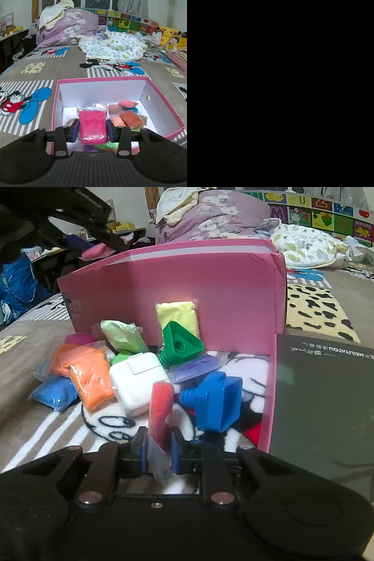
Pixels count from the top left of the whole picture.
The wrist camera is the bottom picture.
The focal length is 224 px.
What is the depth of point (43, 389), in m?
0.219
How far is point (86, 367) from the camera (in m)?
0.205
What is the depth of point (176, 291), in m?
0.211
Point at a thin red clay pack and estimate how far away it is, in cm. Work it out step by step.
Pixel: (161, 408)
Opposite edges: (149, 414), (170, 417)
Apparent size = √((170 - 149)² + (417 - 414)²) = 21 px
Actual size ≈ 1.3 cm
Distance from the camera = focal length · actual size / apparent size = 224 · 1.3 / 21 = 13.9 cm
